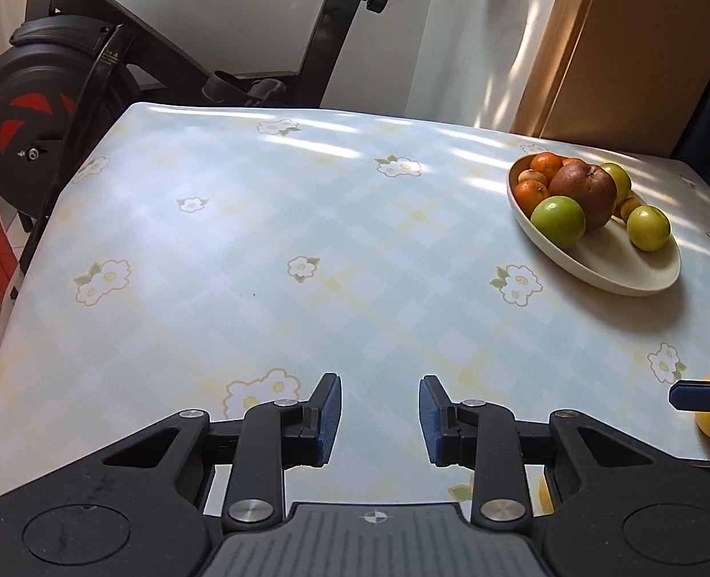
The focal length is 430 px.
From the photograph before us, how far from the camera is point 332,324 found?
0.27 m

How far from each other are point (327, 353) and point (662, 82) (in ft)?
2.11

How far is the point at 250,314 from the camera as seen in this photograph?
267mm

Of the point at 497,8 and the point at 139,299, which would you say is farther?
the point at 497,8

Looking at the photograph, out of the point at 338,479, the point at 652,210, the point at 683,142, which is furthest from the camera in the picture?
the point at 683,142

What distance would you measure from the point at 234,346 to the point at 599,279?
0.27 metres

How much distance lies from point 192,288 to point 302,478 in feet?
0.48

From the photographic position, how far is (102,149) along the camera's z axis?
375 millimetres

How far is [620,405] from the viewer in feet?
0.82

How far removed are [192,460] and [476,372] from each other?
0.21 metres

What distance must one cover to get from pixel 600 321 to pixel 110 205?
417 millimetres

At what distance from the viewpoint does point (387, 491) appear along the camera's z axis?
8.08 inches

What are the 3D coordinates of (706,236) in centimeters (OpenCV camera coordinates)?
(46.4, -6.7, 42.2)

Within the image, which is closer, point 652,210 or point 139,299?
point 139,299

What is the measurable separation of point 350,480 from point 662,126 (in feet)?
2.36

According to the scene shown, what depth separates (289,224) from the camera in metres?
0.33

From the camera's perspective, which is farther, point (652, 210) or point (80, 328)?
point (652, 210)

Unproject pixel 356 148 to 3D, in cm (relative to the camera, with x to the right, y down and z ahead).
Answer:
(0.0, -14.2, 41.7)

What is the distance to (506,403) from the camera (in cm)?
24.7

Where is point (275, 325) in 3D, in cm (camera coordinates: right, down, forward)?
(-5.0, 2.3, 26.5)

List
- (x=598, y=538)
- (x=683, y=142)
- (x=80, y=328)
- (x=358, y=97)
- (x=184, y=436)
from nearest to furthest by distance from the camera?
(x=598, y=538) < (x=184, y=436) < (x=80, y=328) < (x=683, y=142) < (x=358, y=97)

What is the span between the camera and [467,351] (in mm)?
270

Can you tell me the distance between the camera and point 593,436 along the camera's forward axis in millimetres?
83
